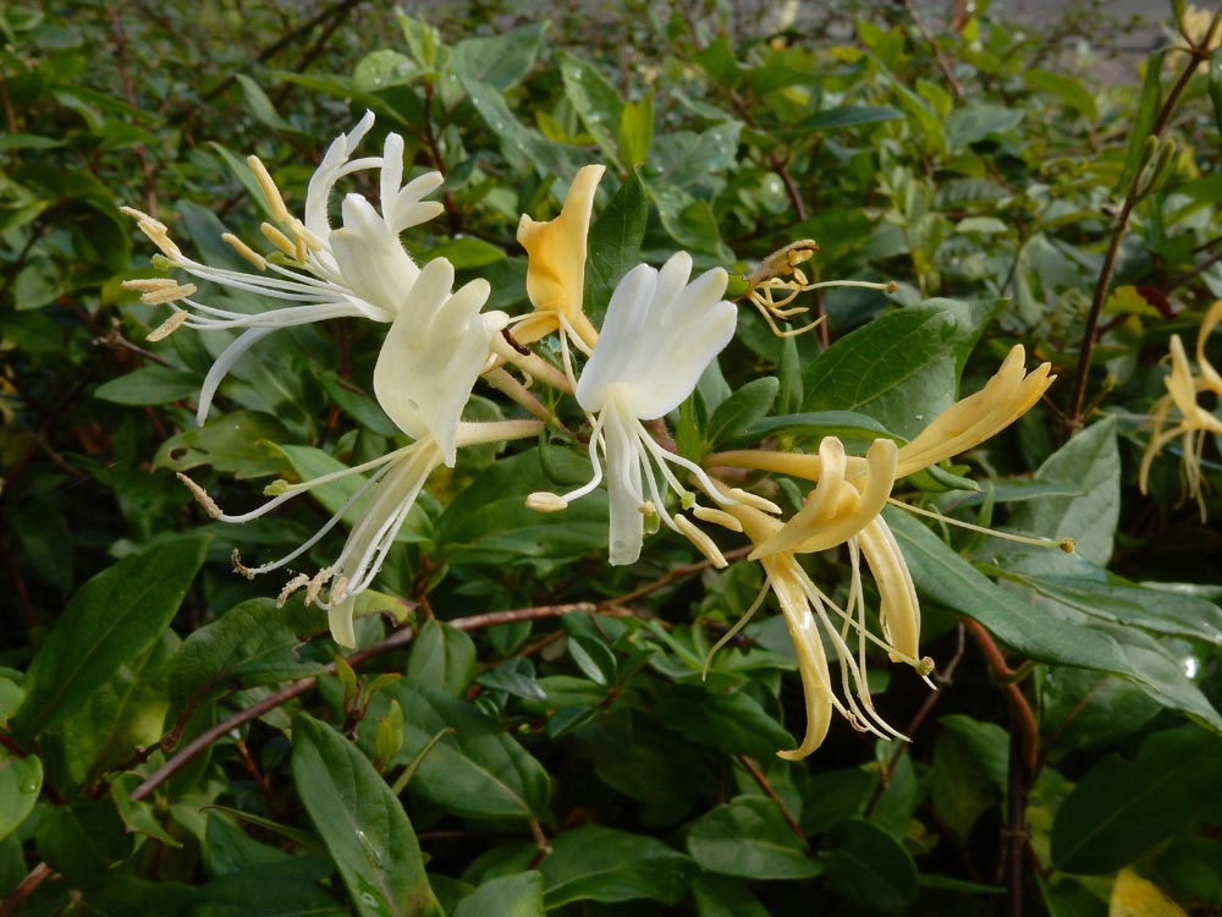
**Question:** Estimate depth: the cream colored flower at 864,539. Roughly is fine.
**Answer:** 17 centimeters, roughly.

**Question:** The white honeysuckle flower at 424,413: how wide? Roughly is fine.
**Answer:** That'd be about 3 centimeters.

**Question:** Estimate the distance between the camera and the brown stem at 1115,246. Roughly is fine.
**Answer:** Maybe 23 centimeters.

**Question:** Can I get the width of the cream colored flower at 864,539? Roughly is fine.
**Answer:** 4 centimeters, roughly.

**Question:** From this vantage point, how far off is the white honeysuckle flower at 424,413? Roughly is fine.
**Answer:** It's about 16 centimeters away.

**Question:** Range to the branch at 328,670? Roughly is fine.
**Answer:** Somewhere near 20 centimeters.

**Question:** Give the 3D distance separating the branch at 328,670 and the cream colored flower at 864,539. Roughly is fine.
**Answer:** roughly 8 centimeters

